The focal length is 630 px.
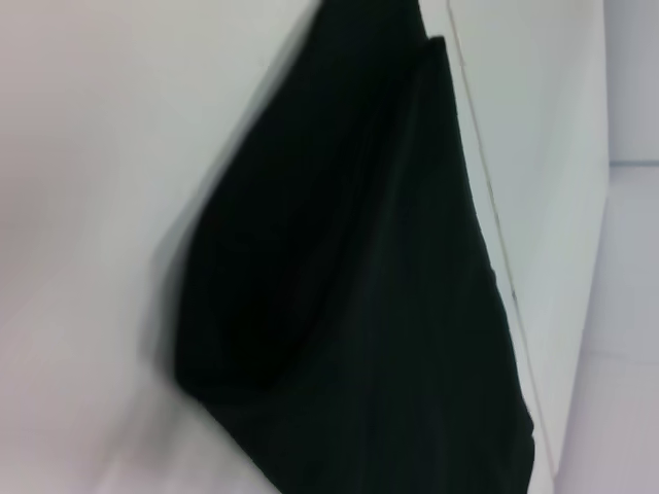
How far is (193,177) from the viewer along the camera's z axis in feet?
0.59

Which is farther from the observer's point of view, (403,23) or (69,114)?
(403,23)

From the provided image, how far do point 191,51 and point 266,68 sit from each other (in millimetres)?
37

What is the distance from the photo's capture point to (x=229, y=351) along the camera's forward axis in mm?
191

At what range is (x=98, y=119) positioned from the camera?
0.486 ft

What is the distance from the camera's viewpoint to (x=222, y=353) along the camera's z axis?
0.620 feet

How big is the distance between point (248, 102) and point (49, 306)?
9.1cm

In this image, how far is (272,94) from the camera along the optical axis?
21.0 cm

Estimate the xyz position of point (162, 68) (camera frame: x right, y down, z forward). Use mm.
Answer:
(-42, -48, 165)

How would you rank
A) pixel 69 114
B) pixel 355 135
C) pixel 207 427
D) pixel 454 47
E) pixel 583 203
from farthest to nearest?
pixel 583 203 → pixel 454 47 → pixel 355 135 → pixel 207 427 → pixel 69 114

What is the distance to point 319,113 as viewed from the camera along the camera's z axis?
231 mm

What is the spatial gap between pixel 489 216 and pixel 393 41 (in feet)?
0.74

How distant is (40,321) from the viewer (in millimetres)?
138

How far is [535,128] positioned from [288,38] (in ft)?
1.38

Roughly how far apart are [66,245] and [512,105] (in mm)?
427

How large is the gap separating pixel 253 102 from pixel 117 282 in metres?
0.08

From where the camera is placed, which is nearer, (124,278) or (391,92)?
(124,278)

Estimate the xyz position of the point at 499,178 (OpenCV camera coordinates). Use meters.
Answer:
(0.136, -0.055, 0.484)

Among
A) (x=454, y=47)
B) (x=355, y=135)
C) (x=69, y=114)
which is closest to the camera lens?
(x=69, y=114)

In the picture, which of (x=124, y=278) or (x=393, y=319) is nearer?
(x=124, y=278)

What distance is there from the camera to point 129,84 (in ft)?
0.51

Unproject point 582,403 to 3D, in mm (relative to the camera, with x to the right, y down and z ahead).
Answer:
(391, 232, 955)

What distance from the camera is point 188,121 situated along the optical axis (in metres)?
0.17
